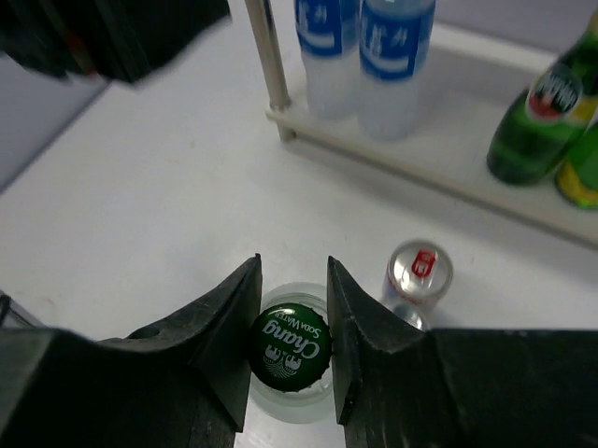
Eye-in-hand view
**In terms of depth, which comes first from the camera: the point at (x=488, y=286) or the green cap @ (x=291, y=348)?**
the green cap @ (x=291, y=348)

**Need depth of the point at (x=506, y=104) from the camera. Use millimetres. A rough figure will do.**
442 millimeters

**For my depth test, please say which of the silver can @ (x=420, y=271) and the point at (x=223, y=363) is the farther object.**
the silver can @ (x=420, y=271)

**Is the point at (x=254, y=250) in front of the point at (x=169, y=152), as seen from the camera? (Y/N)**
Y

